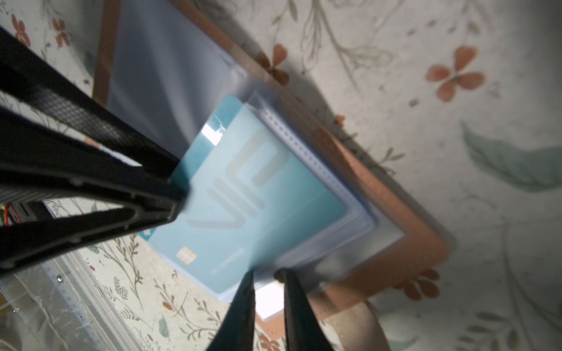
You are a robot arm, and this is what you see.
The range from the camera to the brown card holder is seven centimetres.
